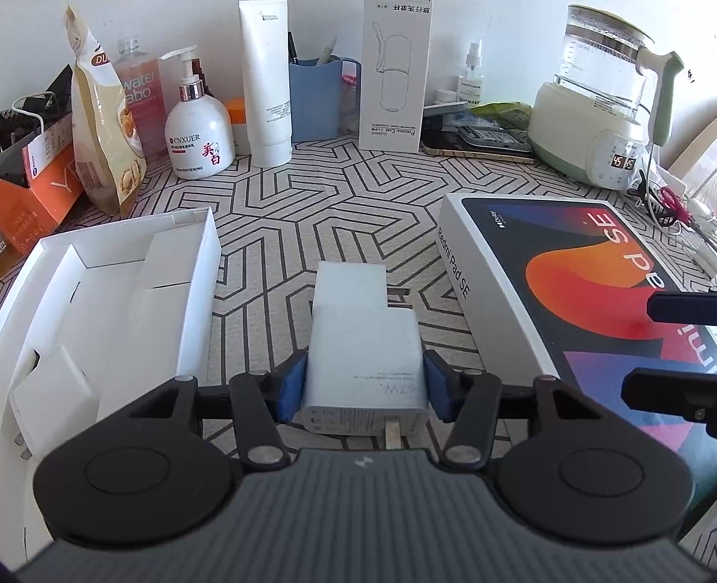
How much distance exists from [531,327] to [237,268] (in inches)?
7.47

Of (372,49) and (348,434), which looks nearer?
(348,434)

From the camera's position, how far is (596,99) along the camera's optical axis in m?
0.279

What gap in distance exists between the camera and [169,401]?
8.3 cm

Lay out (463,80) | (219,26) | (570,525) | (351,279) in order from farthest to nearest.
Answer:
(463,80)
(219,26)
(351,279)
(570,525)

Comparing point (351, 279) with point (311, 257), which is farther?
point (311, 257)

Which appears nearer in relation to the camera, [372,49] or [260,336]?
[260,336]

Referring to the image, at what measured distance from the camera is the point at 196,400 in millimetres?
85

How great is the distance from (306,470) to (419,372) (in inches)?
3.23

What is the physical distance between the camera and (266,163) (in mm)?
332

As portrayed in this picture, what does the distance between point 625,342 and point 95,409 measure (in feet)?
0.908

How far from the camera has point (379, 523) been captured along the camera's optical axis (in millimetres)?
46

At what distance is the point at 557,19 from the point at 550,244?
487 mm

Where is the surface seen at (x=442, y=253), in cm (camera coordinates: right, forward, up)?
(6.0, 23.7, 2.7)

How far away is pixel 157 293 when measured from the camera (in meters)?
0.166

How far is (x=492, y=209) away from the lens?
0.215 meters

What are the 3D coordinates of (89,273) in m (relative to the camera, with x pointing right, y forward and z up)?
(-0.221, 0.211, 0.012)

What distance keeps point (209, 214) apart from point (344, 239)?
10.1 centimetres

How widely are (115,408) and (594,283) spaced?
265 mm

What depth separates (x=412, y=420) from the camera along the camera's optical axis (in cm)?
12.7

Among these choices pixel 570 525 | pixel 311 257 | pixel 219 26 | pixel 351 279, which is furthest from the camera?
pixel 219 26

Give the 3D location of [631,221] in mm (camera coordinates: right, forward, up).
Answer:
(332, 304, 81)

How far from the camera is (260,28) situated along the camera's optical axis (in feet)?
0.754
